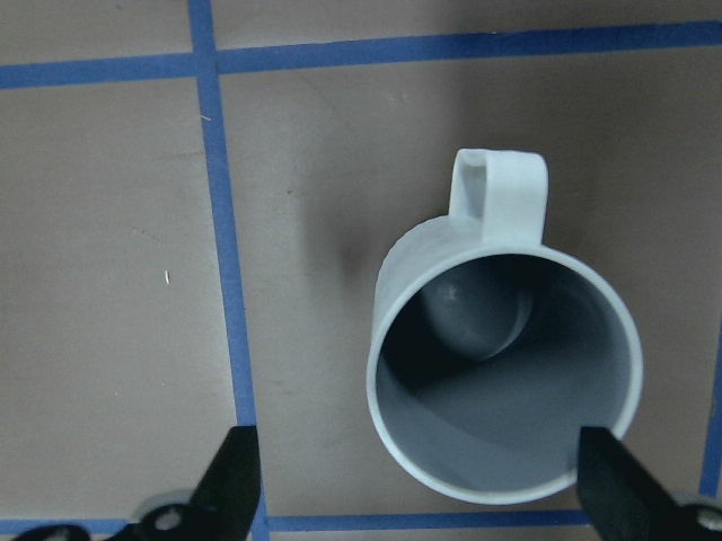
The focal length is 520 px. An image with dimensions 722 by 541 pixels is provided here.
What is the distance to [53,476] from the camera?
28.5 cm

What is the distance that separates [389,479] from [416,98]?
19.6 centimetres

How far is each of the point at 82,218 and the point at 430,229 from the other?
16.4 cm

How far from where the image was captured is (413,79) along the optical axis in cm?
22.7

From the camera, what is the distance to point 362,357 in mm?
263

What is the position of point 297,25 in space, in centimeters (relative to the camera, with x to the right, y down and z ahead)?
(-2.9, -10.4, 22.3)

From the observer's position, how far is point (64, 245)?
25.1 cm

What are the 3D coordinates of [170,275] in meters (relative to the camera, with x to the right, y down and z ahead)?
(-0.095, 0.003, 0.254)

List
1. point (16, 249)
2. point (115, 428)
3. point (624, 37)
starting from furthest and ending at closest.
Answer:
point (115, 428)
point (16, 249)
point (624, 37)

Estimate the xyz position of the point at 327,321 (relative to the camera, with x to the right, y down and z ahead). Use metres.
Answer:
(-0.019, 0.026, 0.258)

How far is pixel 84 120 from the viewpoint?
23.5cm

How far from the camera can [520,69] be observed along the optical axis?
0.225 metres

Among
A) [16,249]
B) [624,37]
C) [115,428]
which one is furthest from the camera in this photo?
[115,428]

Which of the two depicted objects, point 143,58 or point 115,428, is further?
point 115,428

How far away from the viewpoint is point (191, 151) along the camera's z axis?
238 mm

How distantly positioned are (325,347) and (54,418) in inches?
5.94

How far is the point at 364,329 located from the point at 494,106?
12.0cm

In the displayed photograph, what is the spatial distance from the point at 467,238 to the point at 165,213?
5.81 inches

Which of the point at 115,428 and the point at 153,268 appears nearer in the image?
the point at 153,268

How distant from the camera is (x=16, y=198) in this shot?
24.5 cm

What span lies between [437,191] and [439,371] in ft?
0.284

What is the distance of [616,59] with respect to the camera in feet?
0.732

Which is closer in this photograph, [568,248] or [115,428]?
[568,248]
